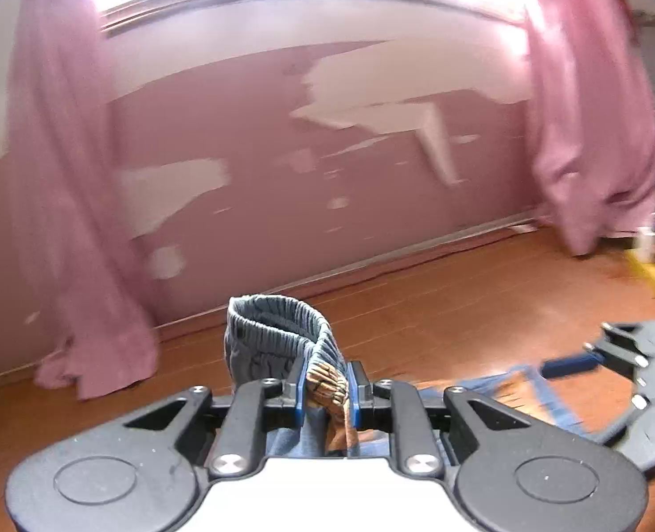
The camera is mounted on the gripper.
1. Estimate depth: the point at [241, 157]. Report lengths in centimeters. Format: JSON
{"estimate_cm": 51.7}
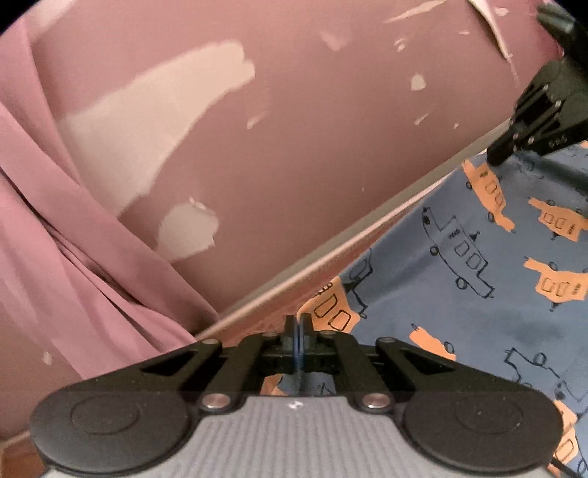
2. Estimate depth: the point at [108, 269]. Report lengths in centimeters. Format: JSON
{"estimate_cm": 22.2}
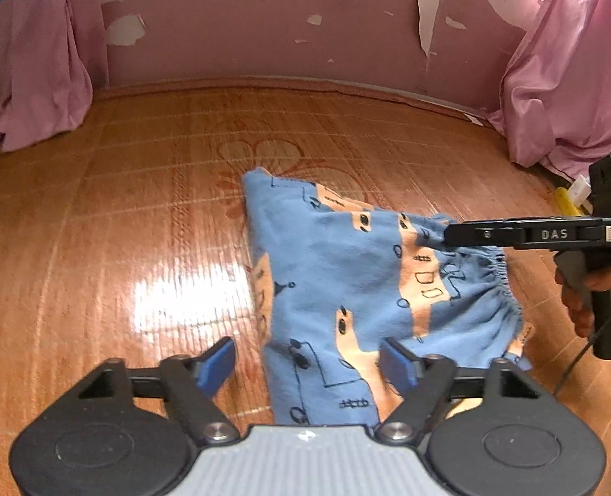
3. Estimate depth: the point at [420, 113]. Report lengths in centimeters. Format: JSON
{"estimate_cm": 54.2}
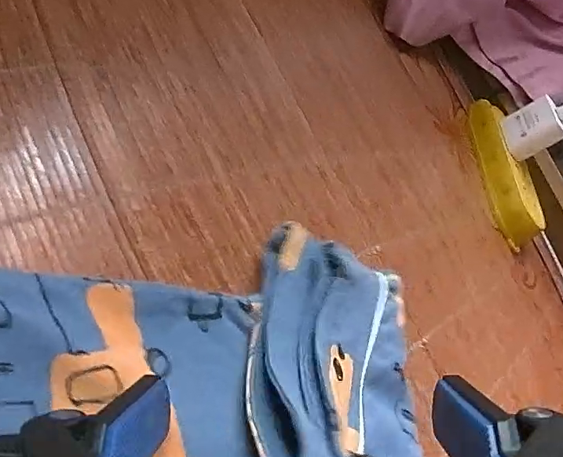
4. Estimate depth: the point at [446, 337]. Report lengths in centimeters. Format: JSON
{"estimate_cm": 34.6}
